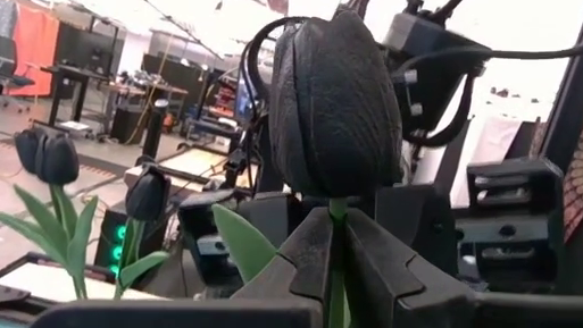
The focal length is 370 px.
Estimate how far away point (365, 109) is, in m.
0.095
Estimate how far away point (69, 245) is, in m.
0.354
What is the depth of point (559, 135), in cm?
49.4
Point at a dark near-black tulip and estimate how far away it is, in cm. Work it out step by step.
Position in the image: (56, 159)
Endpoints: (57, 135), (57, 185)
Apparent span = 185 - 135 = 50 px
Real span: about 4.6 cm
Distance from the camera = focal length * real span / apparent span = 370 * 4.6 / 50 = 34.0 cm
